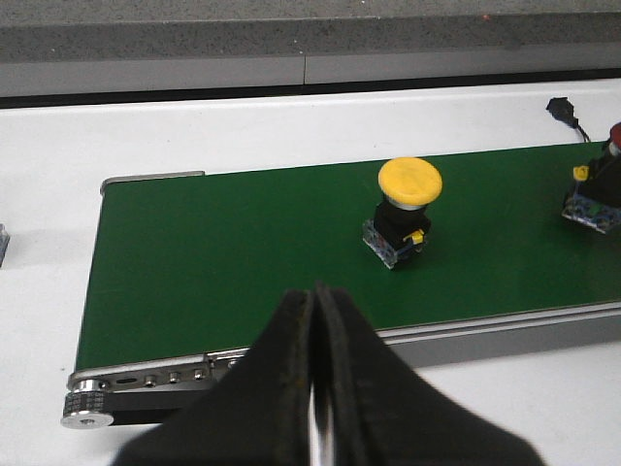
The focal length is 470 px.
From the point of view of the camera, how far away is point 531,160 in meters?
0.401

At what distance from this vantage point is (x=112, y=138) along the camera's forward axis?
1.646 feet

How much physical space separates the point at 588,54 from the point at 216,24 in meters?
0.432

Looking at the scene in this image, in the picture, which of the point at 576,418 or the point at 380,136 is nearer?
the point at 576,418

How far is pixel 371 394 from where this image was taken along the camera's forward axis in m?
0.070

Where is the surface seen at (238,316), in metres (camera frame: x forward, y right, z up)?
(0.305, -0.047, -0.068)

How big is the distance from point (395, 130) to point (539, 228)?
21.2 cm

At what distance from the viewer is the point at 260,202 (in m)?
0.367

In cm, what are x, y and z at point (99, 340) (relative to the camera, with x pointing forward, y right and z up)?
(29.3, -12.9, -7.8)

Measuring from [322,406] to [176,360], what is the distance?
0.204m

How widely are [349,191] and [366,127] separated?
17.2 cm

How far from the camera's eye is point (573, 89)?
1.903 ft

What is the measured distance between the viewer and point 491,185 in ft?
1.255

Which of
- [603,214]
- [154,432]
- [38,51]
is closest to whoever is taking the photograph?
[154,432]

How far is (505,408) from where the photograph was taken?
339 mm

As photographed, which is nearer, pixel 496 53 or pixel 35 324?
pixel 35 324

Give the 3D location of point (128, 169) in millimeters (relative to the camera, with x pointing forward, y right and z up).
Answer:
(476, -182, 42)

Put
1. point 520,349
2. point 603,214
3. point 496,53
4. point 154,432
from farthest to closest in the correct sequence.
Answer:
point 496,53
point 520,349
point 603,214
point 154,432

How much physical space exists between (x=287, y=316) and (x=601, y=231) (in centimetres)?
30.2

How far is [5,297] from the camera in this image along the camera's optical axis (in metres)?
0.383

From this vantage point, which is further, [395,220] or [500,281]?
[500,281]

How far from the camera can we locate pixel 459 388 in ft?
1.137

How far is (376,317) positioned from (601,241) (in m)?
0.180
